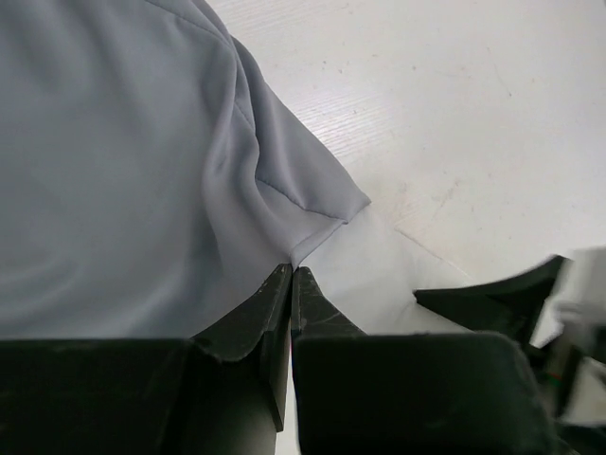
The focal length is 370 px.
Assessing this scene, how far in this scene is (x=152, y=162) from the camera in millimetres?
242

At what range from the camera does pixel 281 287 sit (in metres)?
0.12

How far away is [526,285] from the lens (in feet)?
0.77

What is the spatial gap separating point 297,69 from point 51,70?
216 millimetres

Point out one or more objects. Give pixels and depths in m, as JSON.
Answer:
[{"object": "cloth", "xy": [123, 161], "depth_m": 0.238}, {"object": "pillow", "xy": [365, 275], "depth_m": 0.295}]

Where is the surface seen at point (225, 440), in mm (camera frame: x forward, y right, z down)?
(56, -12, 32)

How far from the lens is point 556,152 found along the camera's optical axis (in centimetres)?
44.1

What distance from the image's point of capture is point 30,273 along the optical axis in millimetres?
216

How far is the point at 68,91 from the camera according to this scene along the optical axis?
23.5 cm

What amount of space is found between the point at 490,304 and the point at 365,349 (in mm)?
260

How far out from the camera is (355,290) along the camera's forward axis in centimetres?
29.0

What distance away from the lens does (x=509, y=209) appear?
0.42 meters

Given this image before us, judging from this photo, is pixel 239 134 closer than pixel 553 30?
Yes

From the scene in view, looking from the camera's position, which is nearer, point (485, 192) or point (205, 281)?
point (205, 281)

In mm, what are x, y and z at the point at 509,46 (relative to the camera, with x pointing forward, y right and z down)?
(429, 239, -217)

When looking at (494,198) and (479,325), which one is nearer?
(479,325)

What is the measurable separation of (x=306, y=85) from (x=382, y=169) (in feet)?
0.38

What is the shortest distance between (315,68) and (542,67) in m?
0.28
